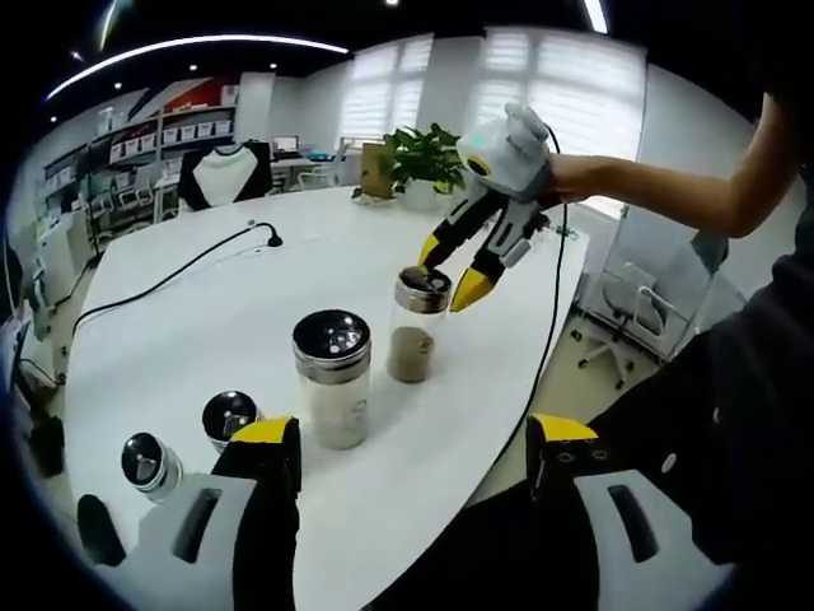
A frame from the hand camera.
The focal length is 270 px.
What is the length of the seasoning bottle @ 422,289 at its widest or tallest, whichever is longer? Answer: 127 millimetres.
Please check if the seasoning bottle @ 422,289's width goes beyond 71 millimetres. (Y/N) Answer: N.
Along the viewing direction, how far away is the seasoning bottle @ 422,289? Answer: 251 millimetres.
